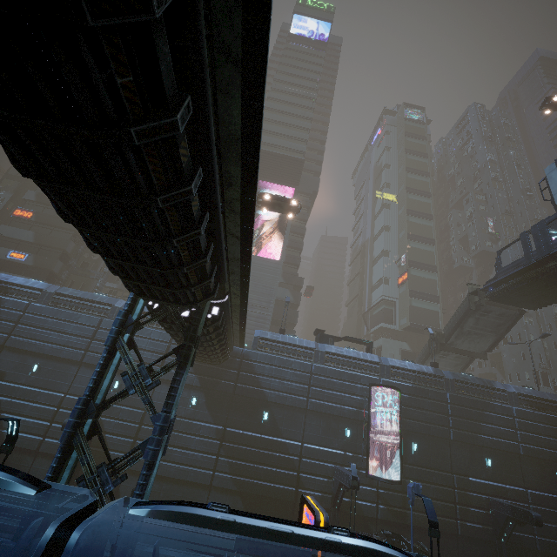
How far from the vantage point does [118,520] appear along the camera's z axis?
28.6 ft

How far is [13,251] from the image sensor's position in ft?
113

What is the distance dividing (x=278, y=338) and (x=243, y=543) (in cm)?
1817

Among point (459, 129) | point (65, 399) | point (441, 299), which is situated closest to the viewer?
point (65, 399)

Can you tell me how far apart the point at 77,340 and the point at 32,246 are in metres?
22.0

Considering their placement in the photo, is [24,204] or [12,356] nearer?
[12,356]

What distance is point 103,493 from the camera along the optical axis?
887 cm

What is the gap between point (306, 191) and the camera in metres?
50.7

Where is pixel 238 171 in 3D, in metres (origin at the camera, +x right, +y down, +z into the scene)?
(-0.91, -2.47, 6.41)

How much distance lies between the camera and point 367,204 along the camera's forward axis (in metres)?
70.9

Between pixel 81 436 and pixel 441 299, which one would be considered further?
pixel 441 299

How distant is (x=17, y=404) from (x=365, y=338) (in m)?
48.6

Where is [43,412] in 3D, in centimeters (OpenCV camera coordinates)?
(-1674, 953, 1988)

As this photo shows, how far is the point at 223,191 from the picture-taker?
714 centimetres

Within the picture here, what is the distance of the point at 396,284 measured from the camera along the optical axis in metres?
51.2

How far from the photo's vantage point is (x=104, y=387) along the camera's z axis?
9938mm

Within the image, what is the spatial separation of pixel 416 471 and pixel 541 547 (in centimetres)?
989

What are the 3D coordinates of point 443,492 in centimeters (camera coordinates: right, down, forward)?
(1238, 1604, 2091)

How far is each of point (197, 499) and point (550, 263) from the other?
98.2 ft

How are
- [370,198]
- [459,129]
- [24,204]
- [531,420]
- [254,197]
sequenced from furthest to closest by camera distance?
1. [459,129]
2. [370,198]
3. [24,204]
4. [531,420]
5. [254,197]

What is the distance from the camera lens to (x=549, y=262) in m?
20.3

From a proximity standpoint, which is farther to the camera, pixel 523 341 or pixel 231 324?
pixel 523 341

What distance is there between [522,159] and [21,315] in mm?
94609
